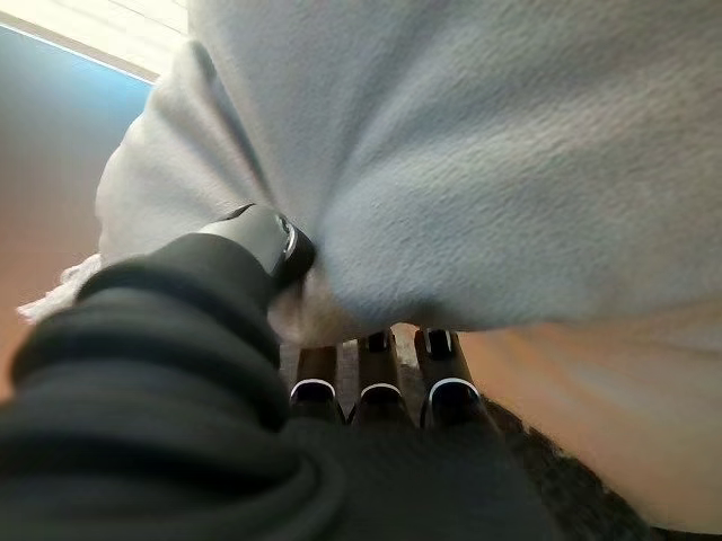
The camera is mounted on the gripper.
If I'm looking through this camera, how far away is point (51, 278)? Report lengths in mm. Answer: Somewhere near 752 millimeters.
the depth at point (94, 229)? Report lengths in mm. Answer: About 764 millimeters from the camera.
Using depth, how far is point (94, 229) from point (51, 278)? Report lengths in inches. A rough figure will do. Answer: Roughly 5 inches in a straight line.
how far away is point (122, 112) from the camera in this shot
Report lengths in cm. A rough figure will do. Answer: Roughly 75 centimeters from the viewpoint.
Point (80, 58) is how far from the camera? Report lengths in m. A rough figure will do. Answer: 0.70 meters.
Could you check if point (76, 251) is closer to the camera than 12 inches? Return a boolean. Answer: false
